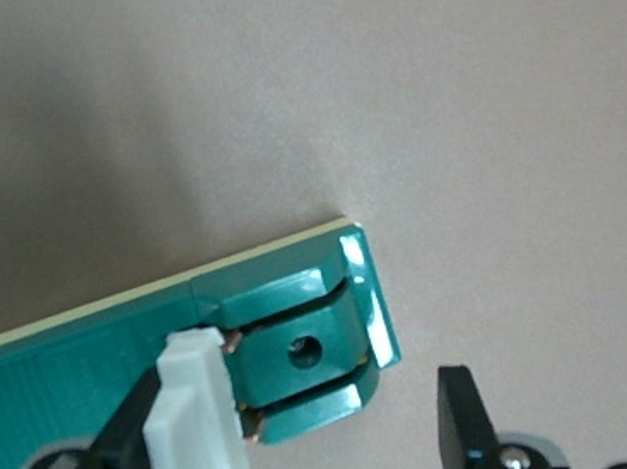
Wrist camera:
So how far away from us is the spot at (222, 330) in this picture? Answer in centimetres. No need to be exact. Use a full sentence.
From the viewpoint of this photo, the spot at (222, 330) is 17 cm away.

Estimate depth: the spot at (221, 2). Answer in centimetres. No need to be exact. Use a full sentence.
In camera coordinates, the spot at (221, 2) has a depth of 20 cm.

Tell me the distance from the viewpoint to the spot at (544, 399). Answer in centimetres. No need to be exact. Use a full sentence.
From the viewpoint of this photo, the spot at (544, 399) is 24 cm away.

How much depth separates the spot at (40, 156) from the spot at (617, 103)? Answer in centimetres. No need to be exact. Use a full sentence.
The distance from the camera to the spot at (617, 103) exceeds that to the spot at (40, 156) by 3 cm.

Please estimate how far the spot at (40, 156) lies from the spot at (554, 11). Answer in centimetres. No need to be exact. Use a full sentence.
The straight-line distance between the spot at (40, 156) and the spot at (554, 11) is 18 cm.

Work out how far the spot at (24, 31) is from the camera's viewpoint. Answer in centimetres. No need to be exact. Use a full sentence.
The z-distance from the camera to the spot at (24, 31) is 19 cm.

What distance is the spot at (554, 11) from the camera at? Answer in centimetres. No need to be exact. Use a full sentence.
The depth of the spot at (554, 11) is 22 cm.

